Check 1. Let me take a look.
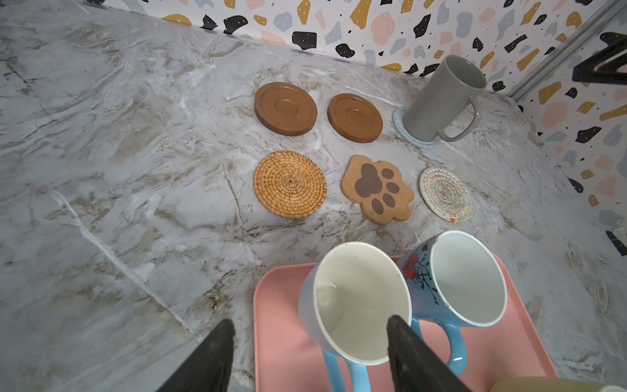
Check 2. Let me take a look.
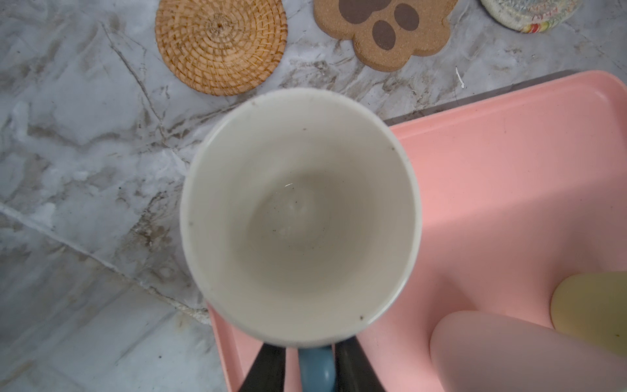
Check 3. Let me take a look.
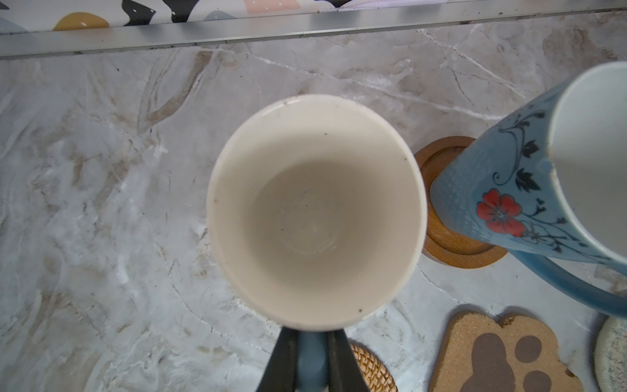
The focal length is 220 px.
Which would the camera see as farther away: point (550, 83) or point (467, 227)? point (550, 83)
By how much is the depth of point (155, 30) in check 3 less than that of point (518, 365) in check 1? 8.2cm
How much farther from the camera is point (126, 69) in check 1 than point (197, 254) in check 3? 15.8cm
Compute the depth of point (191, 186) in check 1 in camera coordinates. ~28.2cm
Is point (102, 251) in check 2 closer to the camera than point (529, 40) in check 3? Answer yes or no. yes
